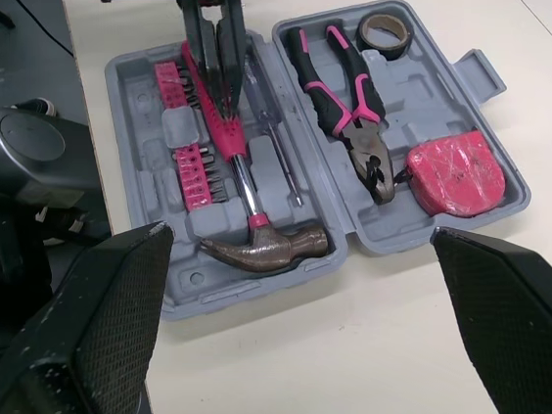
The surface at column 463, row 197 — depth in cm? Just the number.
24.0

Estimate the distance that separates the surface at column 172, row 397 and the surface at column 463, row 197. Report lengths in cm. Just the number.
20.9

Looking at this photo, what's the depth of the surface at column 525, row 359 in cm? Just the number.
6.7

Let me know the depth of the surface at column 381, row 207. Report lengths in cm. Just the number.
25.1

